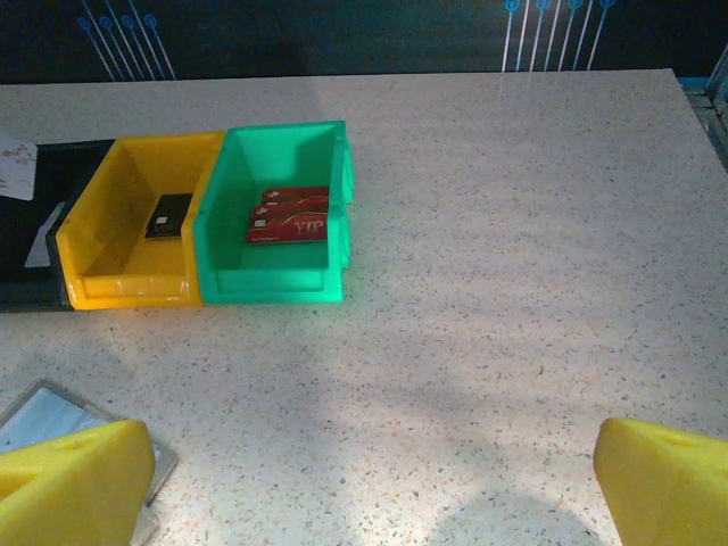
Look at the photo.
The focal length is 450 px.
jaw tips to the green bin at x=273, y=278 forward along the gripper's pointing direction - 26.0 centimeters.
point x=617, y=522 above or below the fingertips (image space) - Below.
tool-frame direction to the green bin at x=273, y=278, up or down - Down.
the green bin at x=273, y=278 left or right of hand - Left.
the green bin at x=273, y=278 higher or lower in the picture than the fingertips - Higher.
